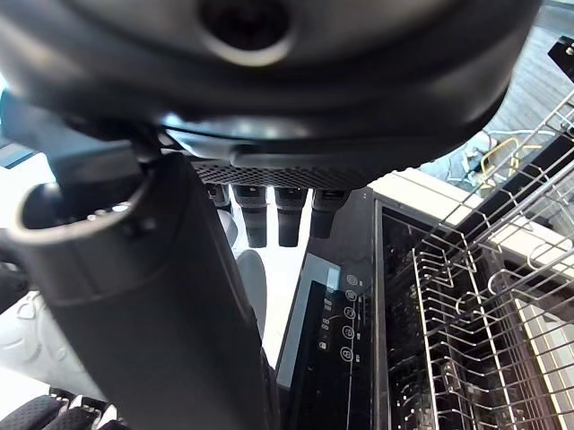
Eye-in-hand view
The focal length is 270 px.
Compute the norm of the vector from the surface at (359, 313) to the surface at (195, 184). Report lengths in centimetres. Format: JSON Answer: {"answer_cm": 32.5}
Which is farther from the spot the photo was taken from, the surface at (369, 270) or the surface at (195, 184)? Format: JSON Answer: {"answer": "surface at (369, 270)"}
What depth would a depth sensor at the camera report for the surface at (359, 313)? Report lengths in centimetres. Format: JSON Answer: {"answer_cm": 34.1}
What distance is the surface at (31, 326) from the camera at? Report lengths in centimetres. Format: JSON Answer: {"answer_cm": 13.3}
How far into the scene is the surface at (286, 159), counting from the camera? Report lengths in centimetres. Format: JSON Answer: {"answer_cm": 6.1}
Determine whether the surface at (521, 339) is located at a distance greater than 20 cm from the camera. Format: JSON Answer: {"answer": true}
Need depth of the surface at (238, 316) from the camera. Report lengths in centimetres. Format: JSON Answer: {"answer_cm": 7.1}
